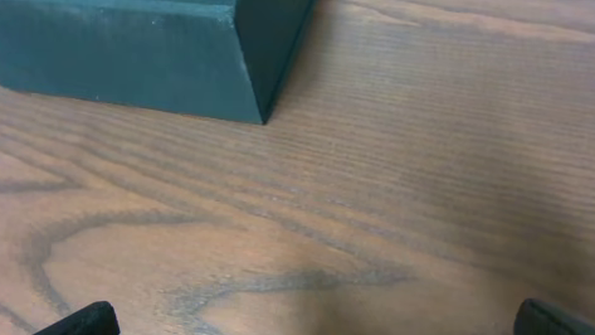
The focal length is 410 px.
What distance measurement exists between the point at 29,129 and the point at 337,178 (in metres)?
0.210

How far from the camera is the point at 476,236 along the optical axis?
197mm

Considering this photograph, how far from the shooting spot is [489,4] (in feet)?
0.954

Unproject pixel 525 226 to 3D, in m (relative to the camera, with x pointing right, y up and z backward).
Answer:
(0.113, -0.029, -0.196)

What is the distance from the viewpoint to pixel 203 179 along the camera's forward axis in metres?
0.237

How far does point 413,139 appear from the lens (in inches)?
9.21

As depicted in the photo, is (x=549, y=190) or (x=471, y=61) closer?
(x=549, y=190)

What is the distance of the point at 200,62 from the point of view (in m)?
0.219

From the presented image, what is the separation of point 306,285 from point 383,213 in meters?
0.054

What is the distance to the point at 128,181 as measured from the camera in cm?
24.2

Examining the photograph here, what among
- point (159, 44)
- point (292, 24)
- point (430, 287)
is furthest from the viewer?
point (292, 24)

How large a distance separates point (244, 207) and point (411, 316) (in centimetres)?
10.2

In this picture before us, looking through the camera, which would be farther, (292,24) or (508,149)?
(292,24)

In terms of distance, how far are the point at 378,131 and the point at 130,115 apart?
0.528 feet

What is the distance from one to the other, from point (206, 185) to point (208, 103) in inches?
1.99

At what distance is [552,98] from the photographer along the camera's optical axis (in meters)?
0.238

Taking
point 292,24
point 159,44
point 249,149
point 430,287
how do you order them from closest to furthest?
point 430,287 < point 159,44 < point 249,149 < point 292,24

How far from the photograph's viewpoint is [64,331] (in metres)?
0.080

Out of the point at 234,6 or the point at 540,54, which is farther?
the point at 540,54

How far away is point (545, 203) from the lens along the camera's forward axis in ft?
0.662

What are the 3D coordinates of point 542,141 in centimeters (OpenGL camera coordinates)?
(13.6, 1.4, -22.2)

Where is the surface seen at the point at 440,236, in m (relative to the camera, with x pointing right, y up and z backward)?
(0.071, -0.034, -0.199)

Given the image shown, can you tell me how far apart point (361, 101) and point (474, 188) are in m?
0.086
